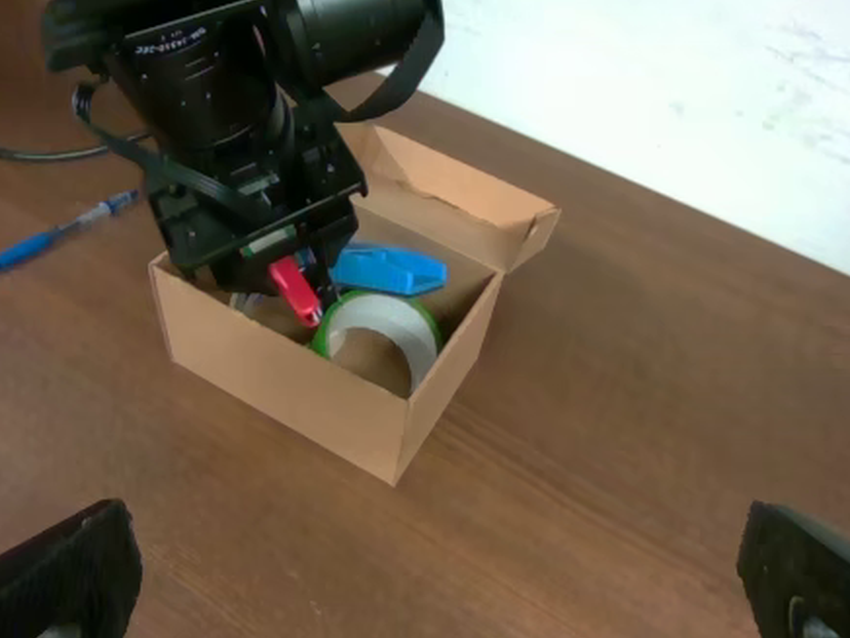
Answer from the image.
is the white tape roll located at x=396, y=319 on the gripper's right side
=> No.
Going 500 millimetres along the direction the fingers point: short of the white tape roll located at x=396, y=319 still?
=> No.
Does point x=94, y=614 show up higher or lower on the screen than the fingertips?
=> Lower.
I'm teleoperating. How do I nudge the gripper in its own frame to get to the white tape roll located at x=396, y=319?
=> Left by 38 millimetres, down by 134 millimetres, forward by 344 millimetres.
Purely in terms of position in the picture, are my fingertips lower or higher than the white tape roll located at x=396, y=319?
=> Lower.
